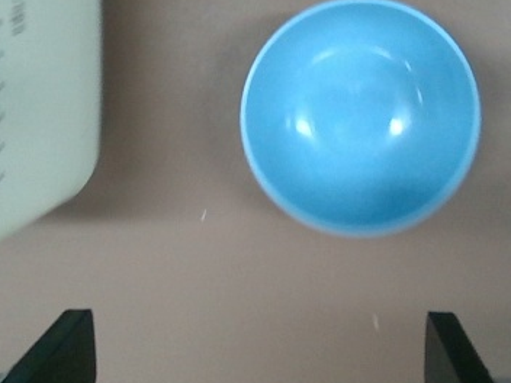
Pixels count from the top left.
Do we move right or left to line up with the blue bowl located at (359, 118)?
Should be right.
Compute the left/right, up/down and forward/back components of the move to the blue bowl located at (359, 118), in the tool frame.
Move the gripper 5.1 cm right, 5.4 cm up and 20.2 cm forward.
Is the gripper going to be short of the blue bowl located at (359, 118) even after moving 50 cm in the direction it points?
no
